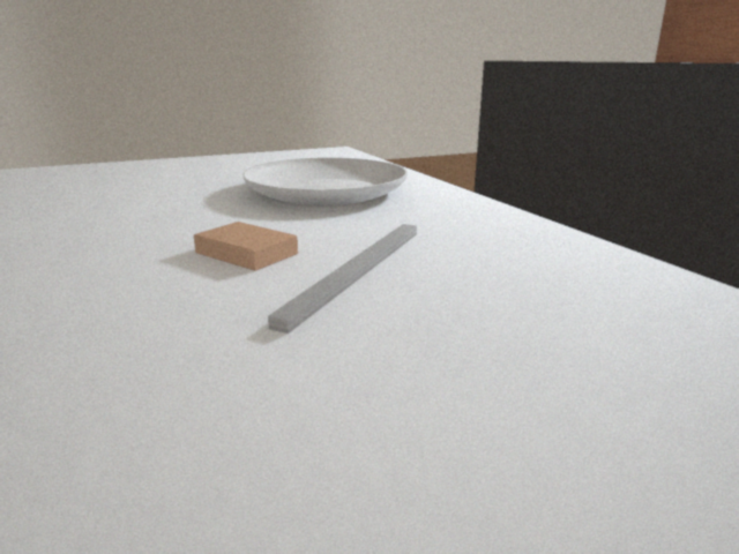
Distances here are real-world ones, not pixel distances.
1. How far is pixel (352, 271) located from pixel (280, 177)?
33.3 cm
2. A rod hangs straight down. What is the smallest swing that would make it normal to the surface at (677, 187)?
90°
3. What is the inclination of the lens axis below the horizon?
22°
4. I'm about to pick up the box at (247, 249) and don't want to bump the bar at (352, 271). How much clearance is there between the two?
5.4 cm
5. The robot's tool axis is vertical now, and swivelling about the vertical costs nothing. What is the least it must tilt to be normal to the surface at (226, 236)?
1°
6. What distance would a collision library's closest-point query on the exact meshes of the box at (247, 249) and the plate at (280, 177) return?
9.0 cm
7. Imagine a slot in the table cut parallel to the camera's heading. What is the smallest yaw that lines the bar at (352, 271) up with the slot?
25°
